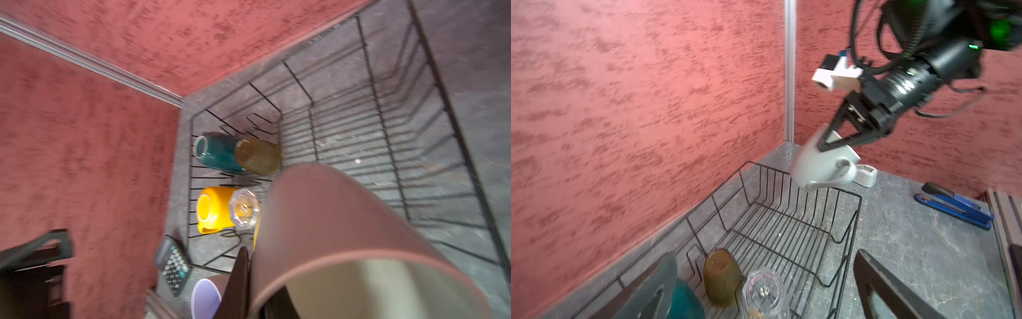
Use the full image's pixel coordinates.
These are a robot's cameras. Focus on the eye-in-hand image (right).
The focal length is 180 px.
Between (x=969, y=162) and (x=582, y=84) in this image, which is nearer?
(x=582, y=84)

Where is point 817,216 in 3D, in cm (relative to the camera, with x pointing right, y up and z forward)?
(15.4, -16.1, 52.4)

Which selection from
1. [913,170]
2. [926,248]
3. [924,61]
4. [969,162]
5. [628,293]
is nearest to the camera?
[628,293]

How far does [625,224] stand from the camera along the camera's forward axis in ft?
1.530

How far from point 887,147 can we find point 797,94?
1.429 ft

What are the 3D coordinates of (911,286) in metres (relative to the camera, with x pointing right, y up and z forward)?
(0.301, -0.246, 0.366)

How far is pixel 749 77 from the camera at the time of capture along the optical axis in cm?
65.7

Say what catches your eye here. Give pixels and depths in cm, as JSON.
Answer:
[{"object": "grey mug", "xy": [820, 167], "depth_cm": 28.6}]

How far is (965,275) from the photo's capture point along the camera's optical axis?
1.236 feet

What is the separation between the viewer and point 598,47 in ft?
1.105

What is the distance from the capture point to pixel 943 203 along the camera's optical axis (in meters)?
0.506

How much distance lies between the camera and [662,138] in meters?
0.477

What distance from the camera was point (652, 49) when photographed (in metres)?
0.404

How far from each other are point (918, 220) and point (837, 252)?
263mm

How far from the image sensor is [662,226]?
54.4 centimetres

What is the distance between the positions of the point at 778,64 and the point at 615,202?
2.358 ft

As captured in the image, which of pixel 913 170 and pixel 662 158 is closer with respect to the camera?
pixel 662 158

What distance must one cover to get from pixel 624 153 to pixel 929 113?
88.0 cm
